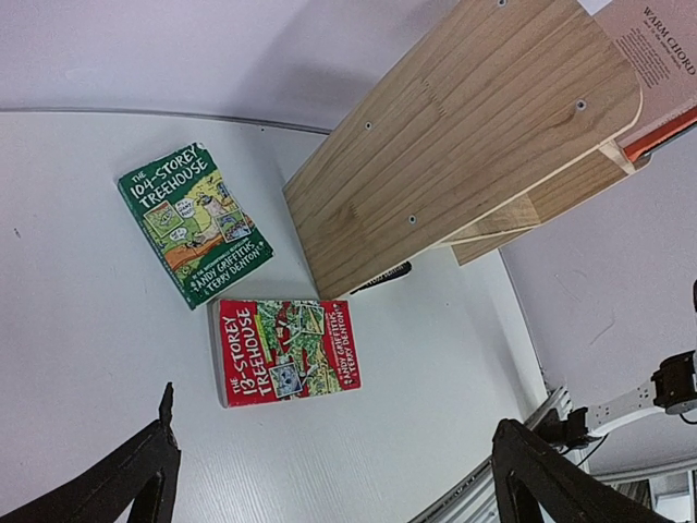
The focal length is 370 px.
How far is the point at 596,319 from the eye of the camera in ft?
2.56

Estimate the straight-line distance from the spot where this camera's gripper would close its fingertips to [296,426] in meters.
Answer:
0.39

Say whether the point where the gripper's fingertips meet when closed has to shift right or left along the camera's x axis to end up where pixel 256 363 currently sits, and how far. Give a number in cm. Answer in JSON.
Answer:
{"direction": "left", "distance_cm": 10.0}

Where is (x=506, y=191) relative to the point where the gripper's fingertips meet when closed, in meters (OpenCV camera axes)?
(0.154, -0.111, 0.220)

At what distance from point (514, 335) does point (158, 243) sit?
2.615 ft

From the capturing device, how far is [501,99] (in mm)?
299

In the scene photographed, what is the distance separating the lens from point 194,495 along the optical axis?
33.5cm

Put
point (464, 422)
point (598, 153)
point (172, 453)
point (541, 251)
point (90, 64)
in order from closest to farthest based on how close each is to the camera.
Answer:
1. point (172, 453)
2. point (90, 64)
3. point (598, 153)
4. point (464, 422)
5. point (541, 251)

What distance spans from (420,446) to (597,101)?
53.7 cm

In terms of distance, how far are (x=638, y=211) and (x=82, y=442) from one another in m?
1.10

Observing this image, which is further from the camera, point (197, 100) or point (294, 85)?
point (294, 85)

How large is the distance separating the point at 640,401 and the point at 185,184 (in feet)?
2.73

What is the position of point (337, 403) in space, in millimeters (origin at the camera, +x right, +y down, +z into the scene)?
(-2, 206, 490)

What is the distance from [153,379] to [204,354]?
7.1 cm

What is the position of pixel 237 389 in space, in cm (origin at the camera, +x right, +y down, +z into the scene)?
(-11.8, 15.8, 40.7)

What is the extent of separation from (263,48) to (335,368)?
479 millimetres

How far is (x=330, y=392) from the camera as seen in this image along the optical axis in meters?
0.48

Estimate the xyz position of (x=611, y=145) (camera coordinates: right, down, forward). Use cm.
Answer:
(24.2, -9.7, 25.8)

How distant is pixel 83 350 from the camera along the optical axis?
1.093ft

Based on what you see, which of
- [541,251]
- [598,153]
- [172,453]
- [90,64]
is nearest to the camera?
[172,453]

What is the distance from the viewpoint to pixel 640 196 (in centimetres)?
66.9

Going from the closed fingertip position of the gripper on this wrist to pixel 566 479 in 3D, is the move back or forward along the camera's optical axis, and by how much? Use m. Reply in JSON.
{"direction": "back", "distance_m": 0.034}

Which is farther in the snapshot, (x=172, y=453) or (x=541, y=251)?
(x=541, y=251)

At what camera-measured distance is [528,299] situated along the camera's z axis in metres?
0.92

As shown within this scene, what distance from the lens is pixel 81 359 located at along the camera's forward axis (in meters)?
0.33

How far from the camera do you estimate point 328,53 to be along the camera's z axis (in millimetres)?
545
